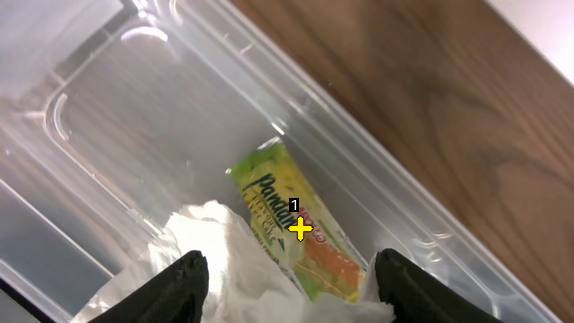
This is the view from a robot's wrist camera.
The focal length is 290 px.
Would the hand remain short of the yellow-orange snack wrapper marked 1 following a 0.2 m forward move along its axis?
no
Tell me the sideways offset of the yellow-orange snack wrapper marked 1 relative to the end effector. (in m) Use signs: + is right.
+0.008
